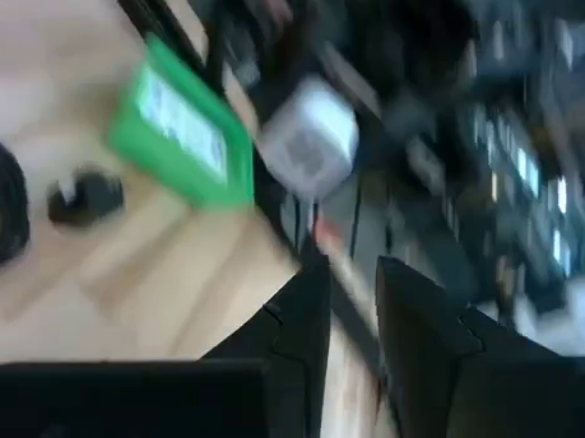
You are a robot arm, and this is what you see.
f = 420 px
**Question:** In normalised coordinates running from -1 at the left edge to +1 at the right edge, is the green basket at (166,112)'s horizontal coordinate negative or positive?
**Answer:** negative

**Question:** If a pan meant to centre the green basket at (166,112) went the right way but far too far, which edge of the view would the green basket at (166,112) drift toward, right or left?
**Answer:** right

